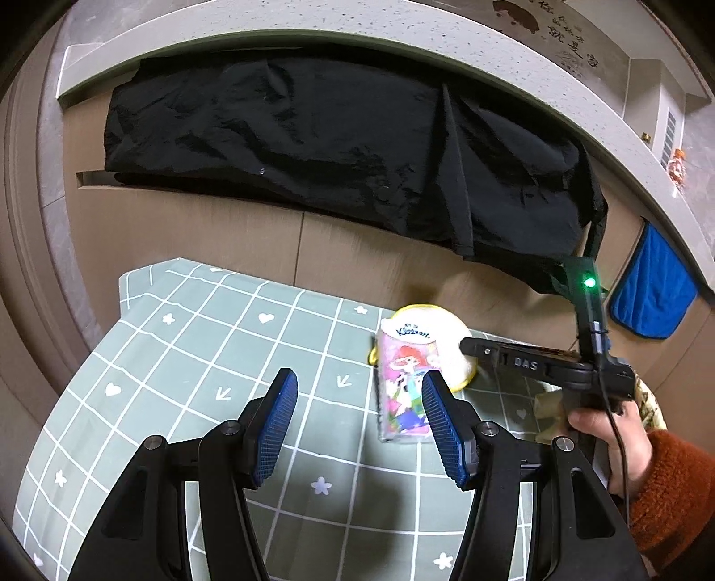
Between the point at (270,97) and the point at (583,316), the nearer to the camera turns out to be the point at (583,316).
The point at (586,213) appears at a camera distance of 21 cm.
In camera coordinates, the point at (511,125) has a depth of 19 cm.
A straight line from the point at (270,97) to the point at (580,225) would be 35 cm long.
The point at (580,225) is at a depth of 22 cm.
In camera coordinates, the point at (220,88) has a depth of 19 cm.
